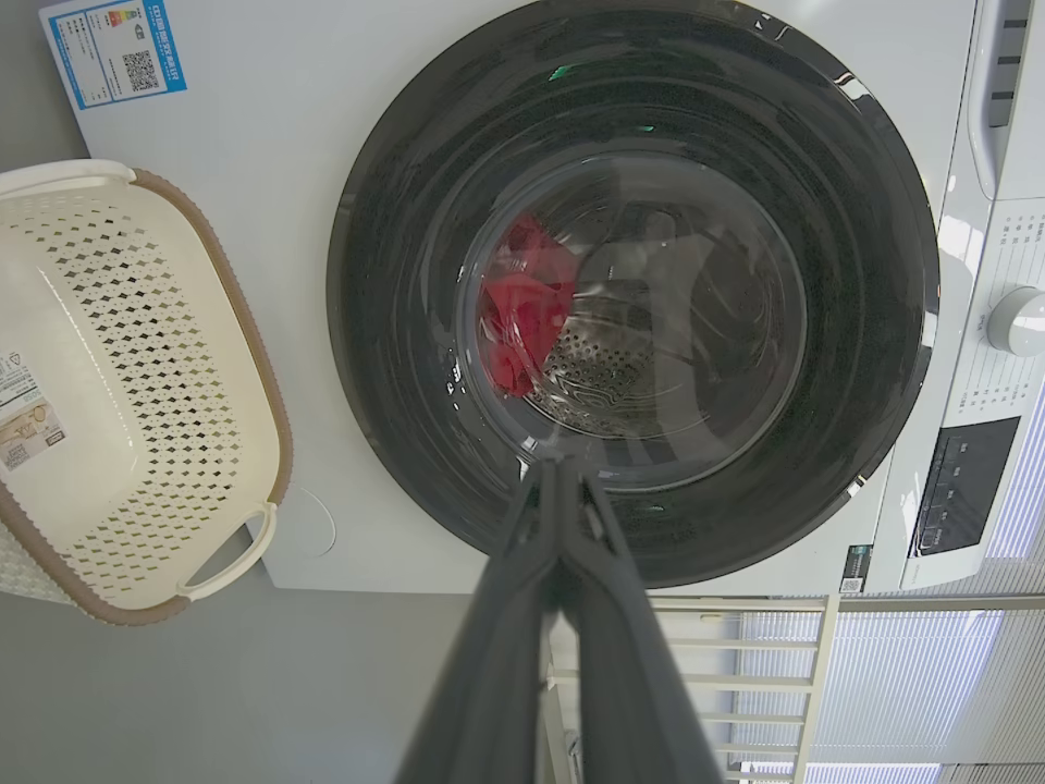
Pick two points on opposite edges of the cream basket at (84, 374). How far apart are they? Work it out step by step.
Physical span ≈ 25.6 cm
Edge pixels: (84, 160), (84, 610)
Span in pixels = 610 - 160 = 450 px
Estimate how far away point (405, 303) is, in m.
0.400
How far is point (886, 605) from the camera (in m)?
1.462
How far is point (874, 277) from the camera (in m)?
0.357
